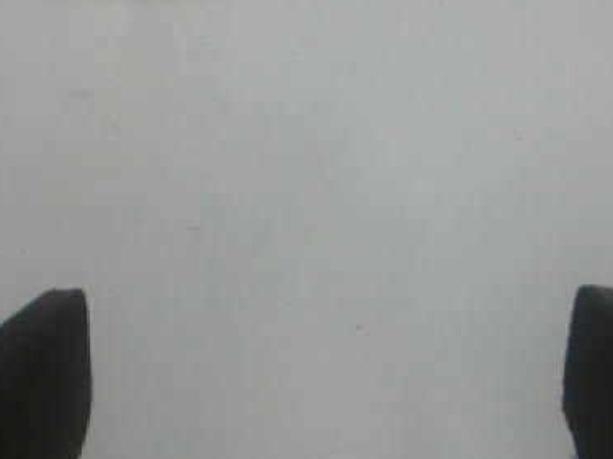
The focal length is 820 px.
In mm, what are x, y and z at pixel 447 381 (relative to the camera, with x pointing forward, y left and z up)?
(381, -64, -68)

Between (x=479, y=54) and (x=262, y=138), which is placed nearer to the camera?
(x=262, y=138)

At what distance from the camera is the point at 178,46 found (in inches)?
19.41

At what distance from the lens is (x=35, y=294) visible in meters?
0.40

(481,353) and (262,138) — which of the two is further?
(262,138)

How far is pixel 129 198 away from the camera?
433mm

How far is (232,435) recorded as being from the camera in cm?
36.8

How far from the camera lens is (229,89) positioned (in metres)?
0.47

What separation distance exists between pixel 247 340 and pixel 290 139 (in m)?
0.12

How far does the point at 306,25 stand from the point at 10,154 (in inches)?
7.54

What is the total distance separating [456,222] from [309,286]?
0.281 ft

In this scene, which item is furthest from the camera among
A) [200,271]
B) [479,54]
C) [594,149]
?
[479,54]

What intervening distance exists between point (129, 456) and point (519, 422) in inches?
6.63

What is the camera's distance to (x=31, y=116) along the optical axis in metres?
0.46

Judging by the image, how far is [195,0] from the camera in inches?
20.29

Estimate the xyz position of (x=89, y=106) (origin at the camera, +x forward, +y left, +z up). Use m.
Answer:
(0.466, 0.124, 0.070)

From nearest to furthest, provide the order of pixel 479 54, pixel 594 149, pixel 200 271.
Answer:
pixel 200 271 < pixel 594 149 < pixel 479 54

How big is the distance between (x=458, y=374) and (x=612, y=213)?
0.13 meters

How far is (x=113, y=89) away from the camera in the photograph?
474mm

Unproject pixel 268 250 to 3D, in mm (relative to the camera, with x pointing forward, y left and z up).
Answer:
(417, 19, -10)

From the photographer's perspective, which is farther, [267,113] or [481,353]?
[267,113]

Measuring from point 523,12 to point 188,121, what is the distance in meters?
0.23

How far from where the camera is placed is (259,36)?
1.639ft
